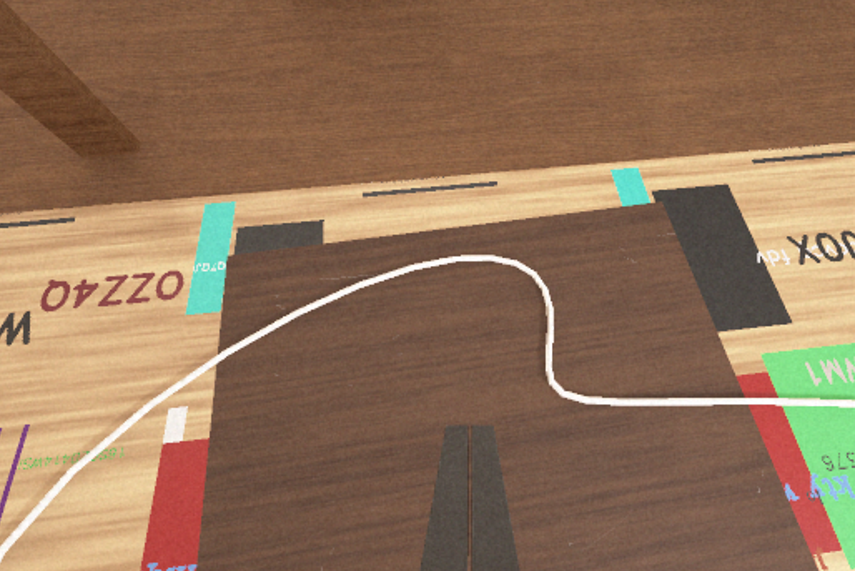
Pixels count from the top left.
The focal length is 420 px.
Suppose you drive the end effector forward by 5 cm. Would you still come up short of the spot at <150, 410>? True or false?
True.
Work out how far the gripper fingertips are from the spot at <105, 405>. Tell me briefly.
20.8 cm from the fingertips.
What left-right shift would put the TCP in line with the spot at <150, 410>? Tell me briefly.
Roughly 15.9 cm left.
